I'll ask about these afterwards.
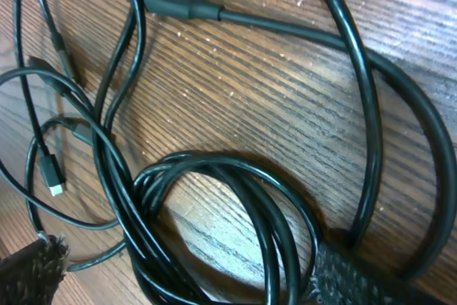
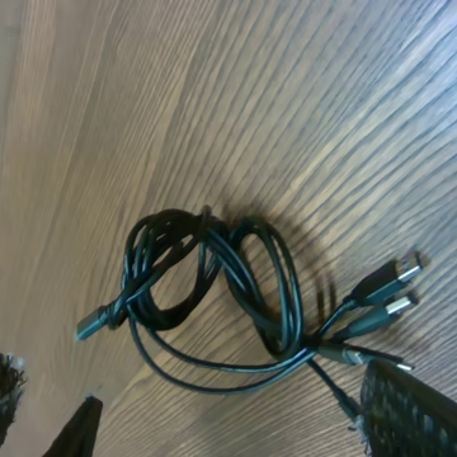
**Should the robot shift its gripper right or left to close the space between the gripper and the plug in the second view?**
right

